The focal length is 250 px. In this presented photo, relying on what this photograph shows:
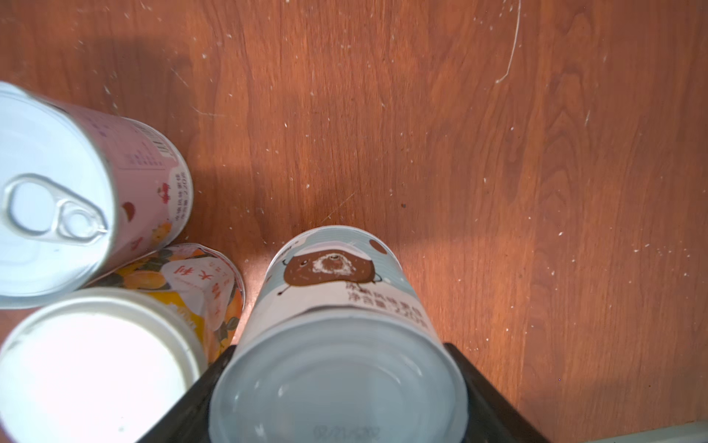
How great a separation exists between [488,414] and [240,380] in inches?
2.59

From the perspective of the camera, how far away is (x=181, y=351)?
3.44 inches

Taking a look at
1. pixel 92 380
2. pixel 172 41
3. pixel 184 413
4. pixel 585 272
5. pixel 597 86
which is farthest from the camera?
pixel 585 272

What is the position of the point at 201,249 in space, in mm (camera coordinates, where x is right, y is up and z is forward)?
(-80, -18, 145)

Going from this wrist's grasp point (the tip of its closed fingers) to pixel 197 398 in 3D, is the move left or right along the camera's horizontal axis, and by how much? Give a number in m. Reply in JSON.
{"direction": "left", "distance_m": 0.037}

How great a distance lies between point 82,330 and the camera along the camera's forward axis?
81 mm

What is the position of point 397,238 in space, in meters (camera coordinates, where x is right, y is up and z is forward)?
(0.039, -0.014, 0.168)

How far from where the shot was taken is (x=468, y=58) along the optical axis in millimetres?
155

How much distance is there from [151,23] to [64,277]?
0.416 feet

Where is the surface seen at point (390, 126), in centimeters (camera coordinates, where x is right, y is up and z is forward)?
(3.2, 5.3, 15.6)

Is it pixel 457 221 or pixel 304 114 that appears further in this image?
pixel 457 221

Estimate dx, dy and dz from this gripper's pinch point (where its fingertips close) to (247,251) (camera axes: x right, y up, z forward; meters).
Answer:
(-0.057, 0.030, 0.063)

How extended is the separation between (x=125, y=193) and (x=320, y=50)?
12.0 cm

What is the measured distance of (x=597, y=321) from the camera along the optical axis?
0.196 meters

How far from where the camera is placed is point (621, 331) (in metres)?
0.200

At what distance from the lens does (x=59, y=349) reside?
81mm

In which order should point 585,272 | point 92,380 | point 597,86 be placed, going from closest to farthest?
point 92,380 → point 597,86 → point 585,272

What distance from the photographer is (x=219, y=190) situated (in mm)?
150

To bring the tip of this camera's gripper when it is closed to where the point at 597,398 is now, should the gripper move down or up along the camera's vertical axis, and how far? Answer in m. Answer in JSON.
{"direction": "down", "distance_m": 0.093}

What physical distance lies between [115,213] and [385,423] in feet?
0.364

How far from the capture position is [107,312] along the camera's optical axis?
0.082 m

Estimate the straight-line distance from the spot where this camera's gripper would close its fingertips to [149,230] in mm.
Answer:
96

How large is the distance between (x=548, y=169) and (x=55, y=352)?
266 mm

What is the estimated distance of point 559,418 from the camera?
20.6cm

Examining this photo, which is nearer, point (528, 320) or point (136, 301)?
point (136, 301)

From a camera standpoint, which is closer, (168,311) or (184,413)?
(184,413)

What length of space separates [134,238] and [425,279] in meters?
0.166
